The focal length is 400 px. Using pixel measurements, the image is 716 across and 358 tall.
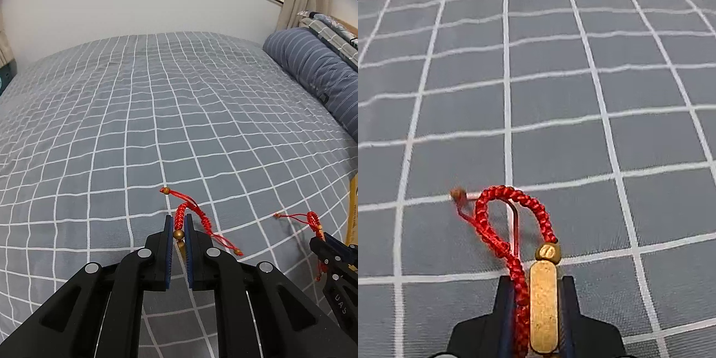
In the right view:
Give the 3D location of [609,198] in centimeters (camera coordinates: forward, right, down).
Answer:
(17.2, 3.2, 0.9)

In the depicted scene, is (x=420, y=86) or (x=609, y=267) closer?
(x=609, y=267)

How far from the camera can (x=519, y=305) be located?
0.360 feet

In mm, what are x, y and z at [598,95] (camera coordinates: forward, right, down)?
(209, 33, -45)

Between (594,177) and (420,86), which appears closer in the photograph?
(594,177)

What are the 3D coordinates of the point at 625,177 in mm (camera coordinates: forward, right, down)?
(178, 40, -1)

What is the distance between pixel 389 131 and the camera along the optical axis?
19.8 centimetres

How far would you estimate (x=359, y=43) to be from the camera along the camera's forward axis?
0.25 meters

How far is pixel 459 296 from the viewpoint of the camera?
0.480ft

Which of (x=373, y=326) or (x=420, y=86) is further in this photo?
(x=420, y=86)

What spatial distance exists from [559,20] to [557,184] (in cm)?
13.7

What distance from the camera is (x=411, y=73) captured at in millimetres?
227

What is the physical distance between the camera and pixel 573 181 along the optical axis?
178 mm

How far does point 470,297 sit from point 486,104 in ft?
0.34

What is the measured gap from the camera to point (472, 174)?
18.0 centimetres

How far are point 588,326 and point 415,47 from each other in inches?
8.54

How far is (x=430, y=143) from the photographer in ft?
0.63

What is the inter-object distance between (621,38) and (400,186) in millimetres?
165

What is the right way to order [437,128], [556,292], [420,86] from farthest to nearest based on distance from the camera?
[420,86]
[437,128]
[556,292]

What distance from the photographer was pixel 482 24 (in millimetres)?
256

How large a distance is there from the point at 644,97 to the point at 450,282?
139 mm

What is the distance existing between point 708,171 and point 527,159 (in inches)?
3.43

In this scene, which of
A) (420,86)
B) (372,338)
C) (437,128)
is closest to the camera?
(372,338)
